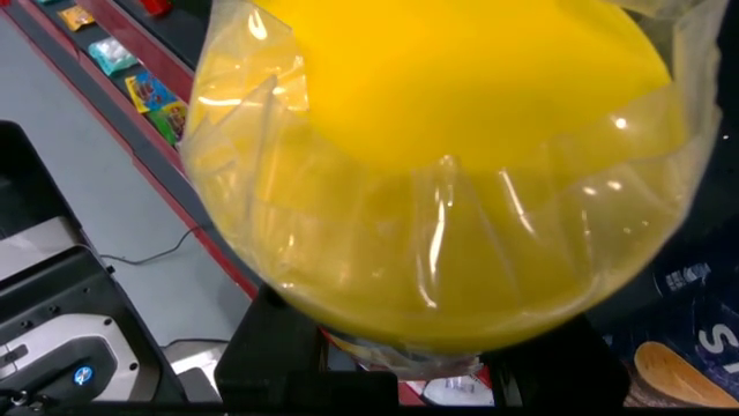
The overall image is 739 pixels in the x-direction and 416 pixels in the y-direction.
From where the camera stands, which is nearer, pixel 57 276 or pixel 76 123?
pixel 57 276

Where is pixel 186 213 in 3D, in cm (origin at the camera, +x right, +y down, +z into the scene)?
(-59.2, 1.0, 123.6)

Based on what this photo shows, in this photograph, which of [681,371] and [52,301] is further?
[52,301]

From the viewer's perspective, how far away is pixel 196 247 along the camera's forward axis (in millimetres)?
1277

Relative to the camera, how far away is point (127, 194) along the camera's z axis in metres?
1.34

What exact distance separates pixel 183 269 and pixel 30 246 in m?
0.87

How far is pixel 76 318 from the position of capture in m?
0.40

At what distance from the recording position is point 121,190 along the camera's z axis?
53.04 inches

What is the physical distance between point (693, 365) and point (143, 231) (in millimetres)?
1437

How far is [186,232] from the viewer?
129.4 centimetres

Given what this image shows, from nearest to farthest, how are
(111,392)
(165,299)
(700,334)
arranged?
(700,334), (111,392), (165,299)

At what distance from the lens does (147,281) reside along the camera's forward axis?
1238mm

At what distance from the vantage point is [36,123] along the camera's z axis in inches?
57.19

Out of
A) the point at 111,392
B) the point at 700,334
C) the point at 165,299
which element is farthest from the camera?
the point at 165,299

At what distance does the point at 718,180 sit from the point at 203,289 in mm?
1252

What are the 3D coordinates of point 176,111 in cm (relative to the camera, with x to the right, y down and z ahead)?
(-45.6, -23.3, 89.8)

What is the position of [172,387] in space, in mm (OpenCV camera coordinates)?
(-201, 182, 390)

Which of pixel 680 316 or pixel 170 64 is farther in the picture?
pixel 170 64

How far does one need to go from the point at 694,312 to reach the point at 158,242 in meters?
1.39

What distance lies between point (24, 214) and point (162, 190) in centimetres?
90.7

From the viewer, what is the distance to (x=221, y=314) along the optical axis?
1192 mm

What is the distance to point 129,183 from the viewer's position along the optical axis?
1360mm

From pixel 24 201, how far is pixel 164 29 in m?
0.27
